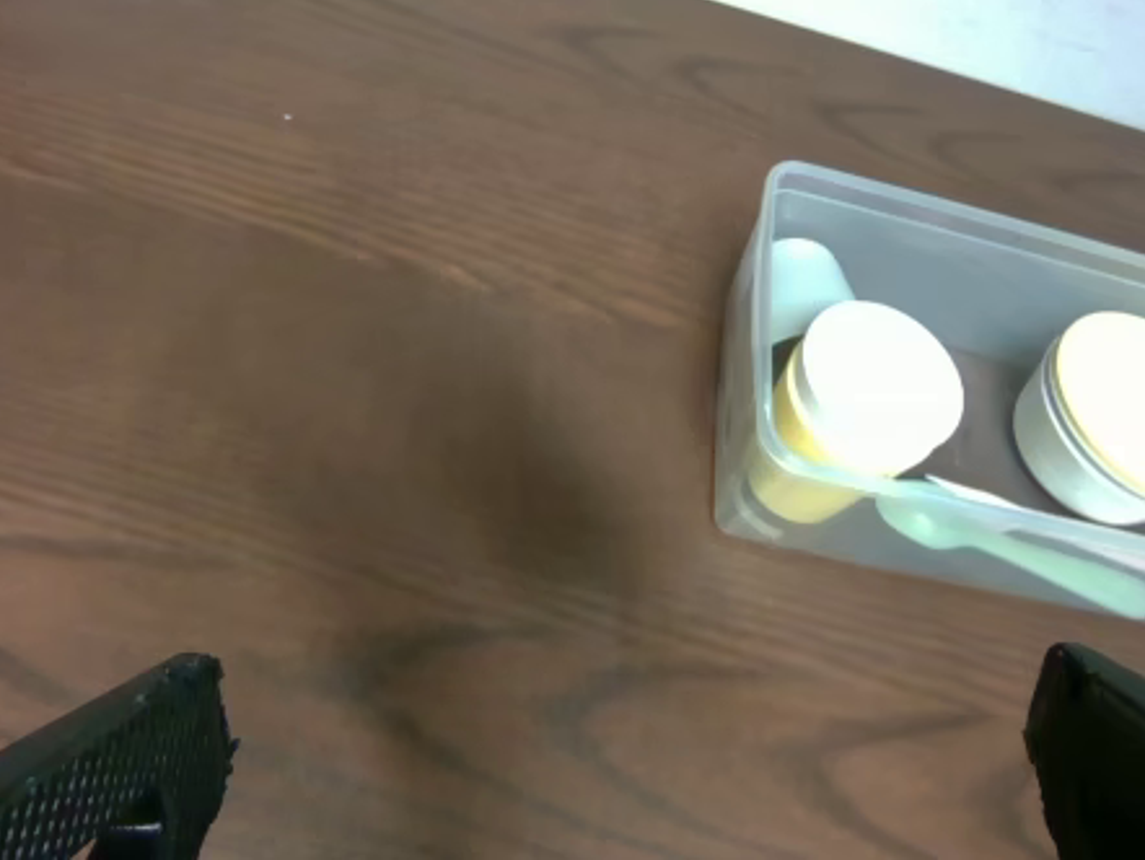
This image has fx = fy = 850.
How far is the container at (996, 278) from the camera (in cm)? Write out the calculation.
Physical span ≈ 19.5 cm
Opposite edges: (1031, 596), (1108, 248)
Apparent span = sqrt((1108 - 1031)^2 + (596 - 248)^2) = 356 px
Distance from the camera = focal length * physical span / apparent span = 850 * 19.5 / 356 = 46.6 cm
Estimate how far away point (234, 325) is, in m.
0.423
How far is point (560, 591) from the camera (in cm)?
39.1
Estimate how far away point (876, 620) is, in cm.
42.0
